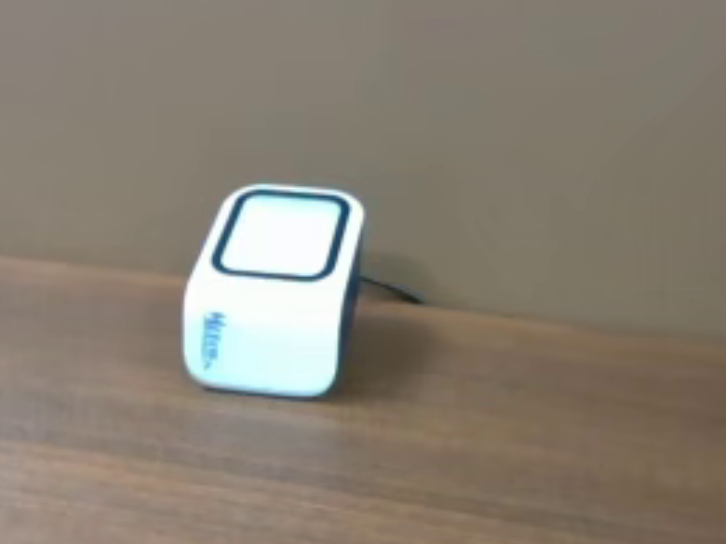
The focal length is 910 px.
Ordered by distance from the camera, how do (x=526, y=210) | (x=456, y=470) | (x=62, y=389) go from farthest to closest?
(x=526, y=210) > (x=62, y=389) > (x=456, y=470)

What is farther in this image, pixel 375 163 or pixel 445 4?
pixel 375 163

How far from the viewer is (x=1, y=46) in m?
0.66

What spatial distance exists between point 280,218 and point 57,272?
22.1 cm

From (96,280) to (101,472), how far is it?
0.26 meters

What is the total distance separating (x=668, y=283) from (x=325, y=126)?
0.838ft

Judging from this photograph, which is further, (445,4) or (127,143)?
(127,143)

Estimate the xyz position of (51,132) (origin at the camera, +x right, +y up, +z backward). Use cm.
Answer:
(-22.2, 9.9, -67.2)

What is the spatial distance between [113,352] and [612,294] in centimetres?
33.2

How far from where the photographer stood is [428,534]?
1.325 feet

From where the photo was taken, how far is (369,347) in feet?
1.91

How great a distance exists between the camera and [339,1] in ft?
1.94

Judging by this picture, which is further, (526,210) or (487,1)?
(526,210)

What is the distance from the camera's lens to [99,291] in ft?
2.15

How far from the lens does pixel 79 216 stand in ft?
2.27

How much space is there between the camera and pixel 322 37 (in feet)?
1.97

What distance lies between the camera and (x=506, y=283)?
63.2 cm

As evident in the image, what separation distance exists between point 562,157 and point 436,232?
0.10 m

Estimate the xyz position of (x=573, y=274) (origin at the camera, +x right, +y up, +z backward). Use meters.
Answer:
(0.146, -0.003, -0.618)

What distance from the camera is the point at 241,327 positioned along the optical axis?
509mm

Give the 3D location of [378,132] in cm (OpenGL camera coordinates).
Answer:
(1.2, 9.2, -61.5)

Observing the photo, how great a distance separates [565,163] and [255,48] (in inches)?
8.56

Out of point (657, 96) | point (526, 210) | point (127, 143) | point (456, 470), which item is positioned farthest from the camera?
point (127, 143)
